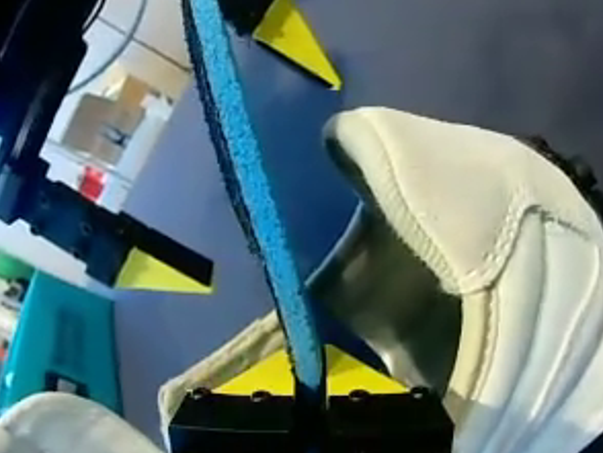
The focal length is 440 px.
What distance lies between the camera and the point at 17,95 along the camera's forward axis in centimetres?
12.9

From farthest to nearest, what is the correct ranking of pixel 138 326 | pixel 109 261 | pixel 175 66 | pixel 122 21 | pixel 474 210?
pixel 175 66, pixel 122 21, pixel 138 326, pixel 109 261, pixel 474 210

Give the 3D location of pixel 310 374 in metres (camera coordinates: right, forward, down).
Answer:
(0.002, 0.090, 0.032)

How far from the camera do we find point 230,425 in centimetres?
7.2

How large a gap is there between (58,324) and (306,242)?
42.7 cm

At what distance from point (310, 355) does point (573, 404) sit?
0.085 metres

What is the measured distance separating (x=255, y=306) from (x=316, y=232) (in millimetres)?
76

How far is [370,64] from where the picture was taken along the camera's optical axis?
1.085 ft

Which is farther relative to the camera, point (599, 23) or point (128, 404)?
point (128, 404)

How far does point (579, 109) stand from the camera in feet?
0.552

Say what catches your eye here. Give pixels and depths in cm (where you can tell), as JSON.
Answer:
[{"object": "shoe", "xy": [511, 267], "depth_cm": 7.9}, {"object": "insole", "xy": [251, 162]}]

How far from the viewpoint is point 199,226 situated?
1.577 ft

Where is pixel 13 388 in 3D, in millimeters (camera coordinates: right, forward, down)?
(-313, 375, 186)

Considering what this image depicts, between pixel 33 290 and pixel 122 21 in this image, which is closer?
pixel 33 290

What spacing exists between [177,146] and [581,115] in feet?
2.171

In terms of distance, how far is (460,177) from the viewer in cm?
8.0

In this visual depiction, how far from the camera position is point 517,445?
9.7 centimetres

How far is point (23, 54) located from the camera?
119 mm
